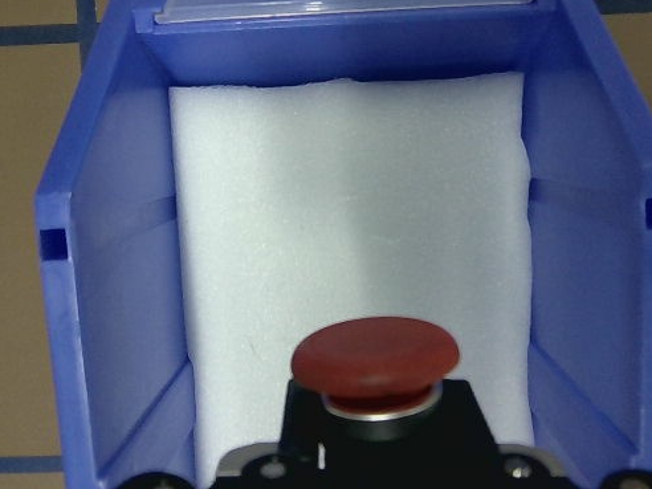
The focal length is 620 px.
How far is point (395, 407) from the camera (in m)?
0.136
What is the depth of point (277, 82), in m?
0.301
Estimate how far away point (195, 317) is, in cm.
31.1
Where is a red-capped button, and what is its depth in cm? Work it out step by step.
Position in the image: (382, 363)
Endpoints: (292, 363), (456, 363)
Apparent size = 456 - 292 = 164 px
Actual size: about 3.9 cm
Distance = focal length * actual size / apparent size = 620 * 3.9 / 164 = 14.7 cm
